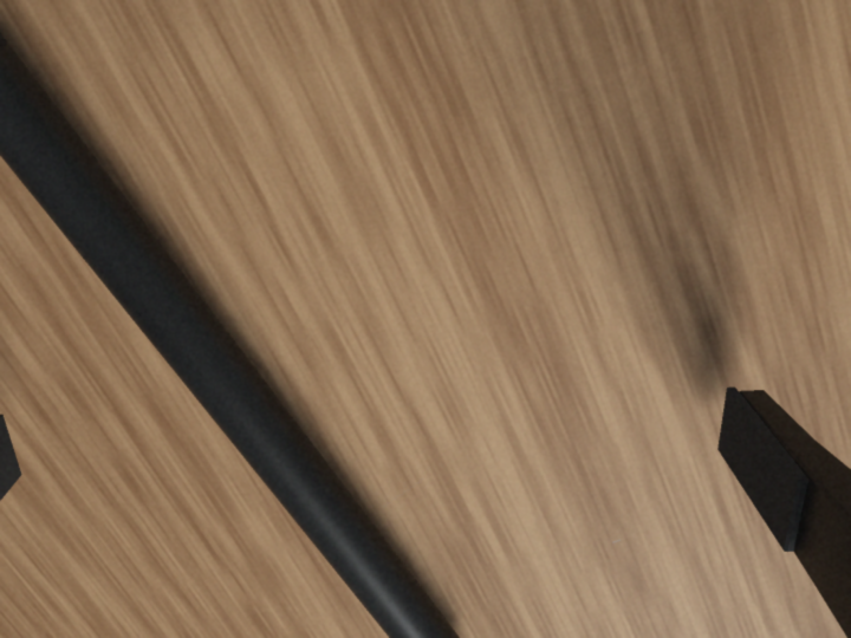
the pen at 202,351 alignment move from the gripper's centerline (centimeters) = left 2; up 1
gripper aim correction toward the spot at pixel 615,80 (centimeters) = right 3; up 5
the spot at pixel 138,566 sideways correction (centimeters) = left 4
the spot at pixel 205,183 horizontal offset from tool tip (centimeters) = left 2
